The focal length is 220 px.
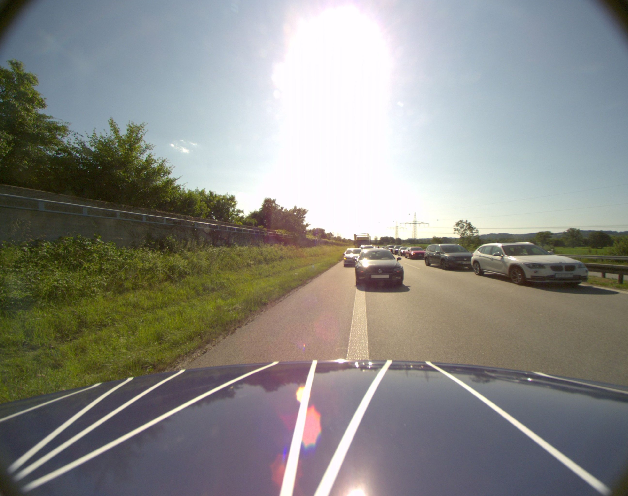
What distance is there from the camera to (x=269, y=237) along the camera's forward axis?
62.4 feet

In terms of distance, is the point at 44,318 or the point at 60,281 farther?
the point at 60,281

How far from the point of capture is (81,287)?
5179 mm

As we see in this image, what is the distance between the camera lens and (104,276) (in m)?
5.78

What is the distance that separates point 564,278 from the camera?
23.2 ft

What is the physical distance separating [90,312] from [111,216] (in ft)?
11.8

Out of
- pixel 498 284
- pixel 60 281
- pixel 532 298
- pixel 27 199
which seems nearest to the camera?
pixel 60 281

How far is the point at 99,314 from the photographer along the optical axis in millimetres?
4793

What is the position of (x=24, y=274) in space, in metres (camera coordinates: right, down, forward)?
(-5.88, 0.49, 4.47)

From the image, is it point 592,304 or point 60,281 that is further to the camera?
point 592,304

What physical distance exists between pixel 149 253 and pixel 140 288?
2.36 metres

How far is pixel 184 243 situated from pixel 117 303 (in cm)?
476

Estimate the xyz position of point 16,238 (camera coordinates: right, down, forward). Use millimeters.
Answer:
(-6744, -258, 4980)

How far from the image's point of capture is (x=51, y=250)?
5.44 m

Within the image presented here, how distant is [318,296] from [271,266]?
290 inches

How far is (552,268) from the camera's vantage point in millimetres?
7228

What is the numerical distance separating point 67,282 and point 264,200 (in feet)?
65.0

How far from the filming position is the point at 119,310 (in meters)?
5.12

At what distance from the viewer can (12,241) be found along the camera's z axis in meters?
4.92

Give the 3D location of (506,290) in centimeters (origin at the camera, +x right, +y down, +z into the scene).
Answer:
(672, 139, 773)

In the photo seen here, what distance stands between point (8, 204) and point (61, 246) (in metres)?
1.24

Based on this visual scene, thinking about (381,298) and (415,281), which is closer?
(381,298)

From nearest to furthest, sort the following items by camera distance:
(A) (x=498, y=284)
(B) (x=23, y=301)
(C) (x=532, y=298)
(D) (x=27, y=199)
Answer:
(B) (x=23, y=301), (D) (x=27, y=199), (C) (x=532, y=298), (A) (x=498, y=284)
